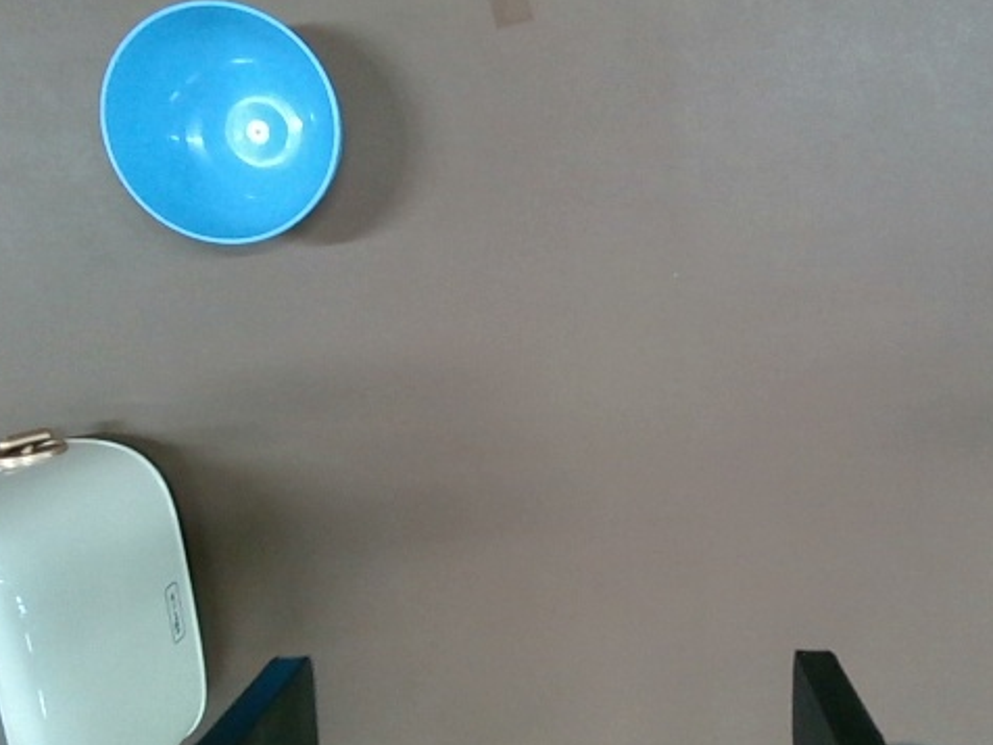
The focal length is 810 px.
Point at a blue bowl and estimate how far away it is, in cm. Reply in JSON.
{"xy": [220, 105], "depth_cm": 49.6}
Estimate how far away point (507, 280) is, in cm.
53.5
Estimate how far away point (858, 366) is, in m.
0.554
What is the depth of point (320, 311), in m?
0.537
